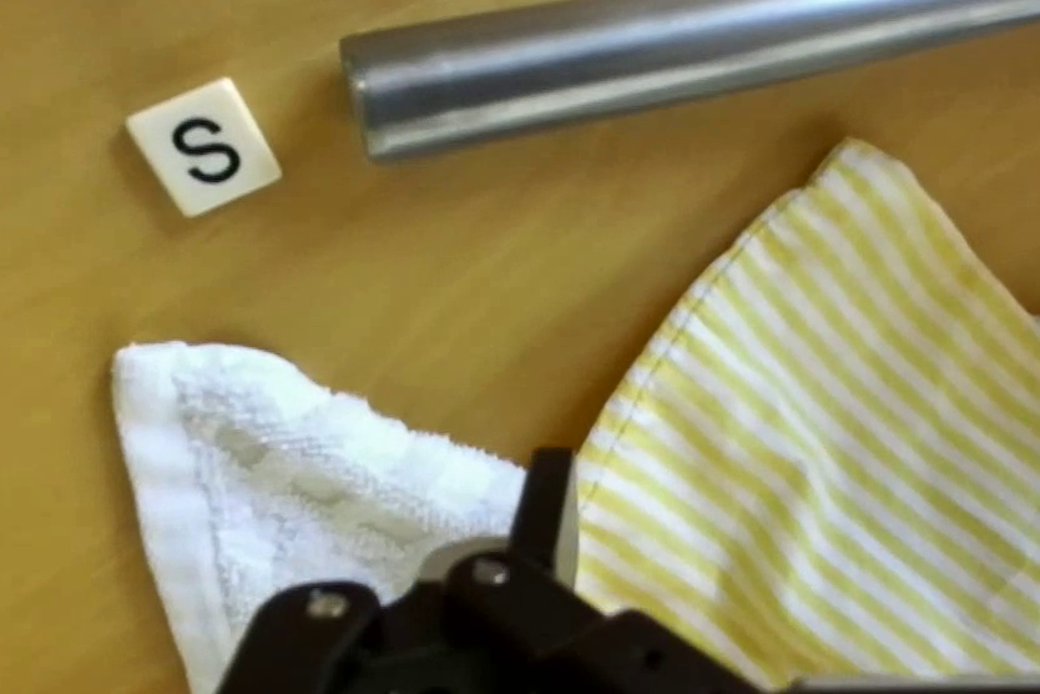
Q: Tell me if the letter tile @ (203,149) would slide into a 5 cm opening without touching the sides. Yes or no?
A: yes
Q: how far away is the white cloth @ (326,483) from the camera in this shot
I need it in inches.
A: 7.2 in
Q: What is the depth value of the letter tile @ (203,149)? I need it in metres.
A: 0.159 m
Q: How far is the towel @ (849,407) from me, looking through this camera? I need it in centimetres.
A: 22.2 cm
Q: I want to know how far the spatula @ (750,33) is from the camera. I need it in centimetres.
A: 16.2 cm
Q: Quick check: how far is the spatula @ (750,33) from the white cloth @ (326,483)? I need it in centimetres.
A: 11.8 cm
